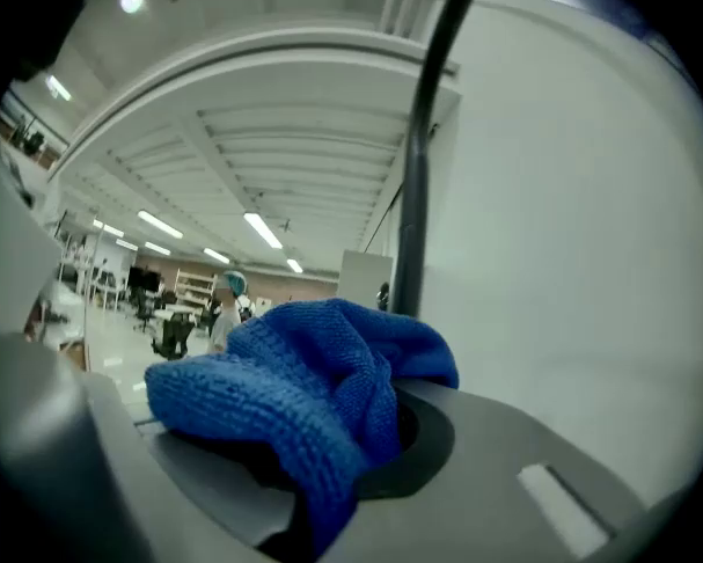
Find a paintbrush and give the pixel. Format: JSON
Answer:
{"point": null}
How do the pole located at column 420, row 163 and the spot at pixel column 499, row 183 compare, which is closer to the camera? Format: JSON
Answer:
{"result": "pole located at column 420, row 163"}
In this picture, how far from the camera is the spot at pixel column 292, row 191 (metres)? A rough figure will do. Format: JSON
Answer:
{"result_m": 2.1}
